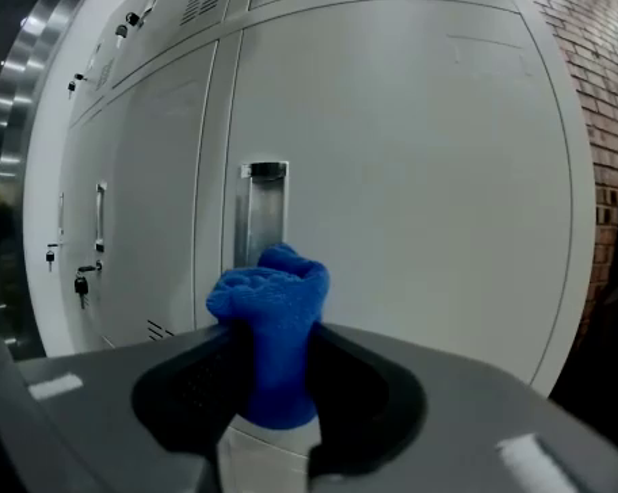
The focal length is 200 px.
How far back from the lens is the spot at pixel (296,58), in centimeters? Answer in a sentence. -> The depth of the spot at pixel (296,58) is 11.9 cm.
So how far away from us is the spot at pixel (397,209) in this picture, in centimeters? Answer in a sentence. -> The estimated depth of the spot at pixel (397,209) from the camera is 11.9 cm.
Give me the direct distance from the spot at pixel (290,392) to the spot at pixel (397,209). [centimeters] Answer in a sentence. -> The spot at pixel (290,392) and the spot at pixel (397,209) are 11.7 cm apart.
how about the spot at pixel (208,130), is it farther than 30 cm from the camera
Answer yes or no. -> No.
